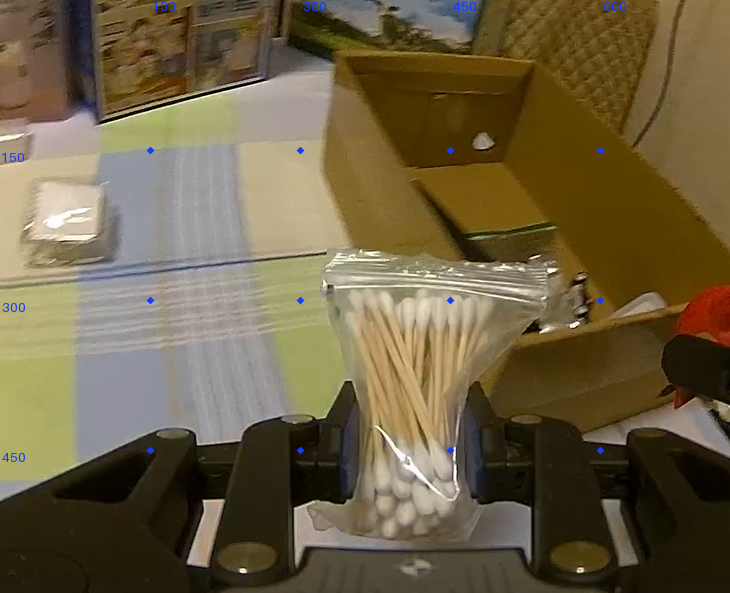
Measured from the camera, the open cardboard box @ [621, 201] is seventeen inches away.
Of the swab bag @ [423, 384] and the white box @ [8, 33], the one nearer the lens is the swab bag.
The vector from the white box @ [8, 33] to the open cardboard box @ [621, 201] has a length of twenty-four inches.
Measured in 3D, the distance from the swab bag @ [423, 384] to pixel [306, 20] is twenty-seven inches.
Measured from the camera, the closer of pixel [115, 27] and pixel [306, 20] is pixel [115, 27].
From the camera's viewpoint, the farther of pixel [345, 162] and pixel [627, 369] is pixel [345, 162].
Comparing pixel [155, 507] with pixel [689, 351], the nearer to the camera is pixel [155, 507].
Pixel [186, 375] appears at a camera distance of fourteen inches.
